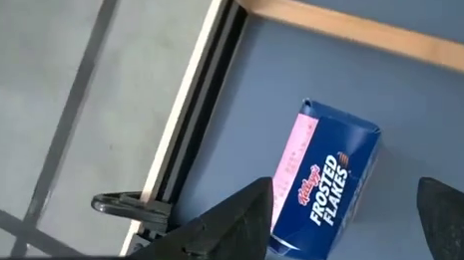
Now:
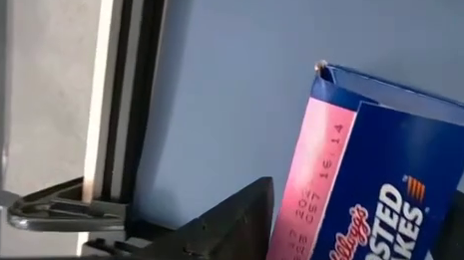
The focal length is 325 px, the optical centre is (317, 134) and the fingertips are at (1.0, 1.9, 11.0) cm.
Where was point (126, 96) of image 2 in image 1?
[190, 127]
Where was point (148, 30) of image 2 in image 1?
[213, 86]
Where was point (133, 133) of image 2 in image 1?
[188, 155]
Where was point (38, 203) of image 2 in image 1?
[113, 199]
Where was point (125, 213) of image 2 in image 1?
[170, 211]
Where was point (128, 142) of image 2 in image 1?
[183, 160]
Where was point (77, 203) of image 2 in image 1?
[138, 201]
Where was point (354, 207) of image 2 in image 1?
[313, 165]
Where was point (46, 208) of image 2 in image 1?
[116, 202]
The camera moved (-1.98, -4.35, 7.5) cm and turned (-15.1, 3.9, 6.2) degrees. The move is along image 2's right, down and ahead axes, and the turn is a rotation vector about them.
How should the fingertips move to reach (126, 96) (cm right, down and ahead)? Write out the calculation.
In image 1: (190, 127)
Lens distortion: small
With the camera's turn undone = (190, 127) rotated by (15.1, -3.9, -6.2) degrees = (154, 54)
Shift in y = 54 - 96 = -42 px
Pixels from centre = 54 - 134 = -80 px
Depth = (focal length × move down - pixels from centre × move ahead) / shift = (325 × (-4.35) - (-80) × 7.5) / (-42) = (-1413.75 - (-600)) / (-42) = -813.75 / (-42) = 19.4 cm
Right of the camera ≈ -11.6 cm
Down from the camera ≈ -2.3 cm
From the fingertips = (right, down, depth) - fingertips = (-11.6, -2.3, 19.4) - (1.0, 1.9, 11.0) = (-12.6, -4.2, 8.4) cm
If I closed now, would that point be between the fingertips? no
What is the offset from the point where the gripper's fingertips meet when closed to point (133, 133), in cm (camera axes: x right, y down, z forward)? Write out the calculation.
In image 1: (188, 155)
Lens distortion: small
With the camera's turn undone = (188, 155) rotated by (15.1, -3.9, -6.2) degrees = (158, 84)
Shift in y = 84 - 133 = -49 px
Pixels from centre = 84 - 134 = -50 px
Depth = (focal length × move down - pixels from centre × move ahead) / shift = (325 × (-4.35) - (-50) × 7.5) / (-49) = (-1413.75 - (-375)) / (-49) = -1038.75 / (-49) = 21.2 cm
Right of the camera = (x - centre x) × depth / focal length = (133 - 317) × 21.2 / 325 = -12.0 cm
Down from the camera = (y - centre y) × depth / focal length = (133 - 134) × 21.2 / 325 = -0.1 cm
From the fingertips = (right, down, depth) - fingertips = (-12.0, -0.1, 21.2) - (1.0, 1.9, 11.0) = (-13.0, -2.0, 10.2) cm
If I closed now, would that point be between the fingertips? no
